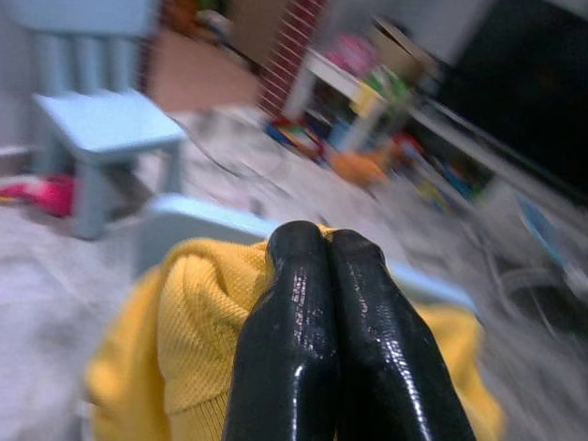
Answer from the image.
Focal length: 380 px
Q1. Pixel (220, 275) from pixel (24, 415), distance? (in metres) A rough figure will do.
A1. Just about 0.94 metres.

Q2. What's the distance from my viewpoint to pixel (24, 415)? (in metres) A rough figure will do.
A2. Approximately 0.78 metres.

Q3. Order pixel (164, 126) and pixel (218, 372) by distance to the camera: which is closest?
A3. Closer: pixel (218, 372)

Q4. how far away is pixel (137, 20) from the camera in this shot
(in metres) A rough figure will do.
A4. About 1.01 metres.

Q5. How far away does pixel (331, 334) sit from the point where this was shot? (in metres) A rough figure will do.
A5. Roughly 0.06 metres from the viewpoint.

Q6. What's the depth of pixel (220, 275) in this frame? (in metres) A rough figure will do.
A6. Pixel (220, 275) sits about 0.10 metres away.

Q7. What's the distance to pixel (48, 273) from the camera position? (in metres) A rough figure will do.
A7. Approximately 0.92 metres.

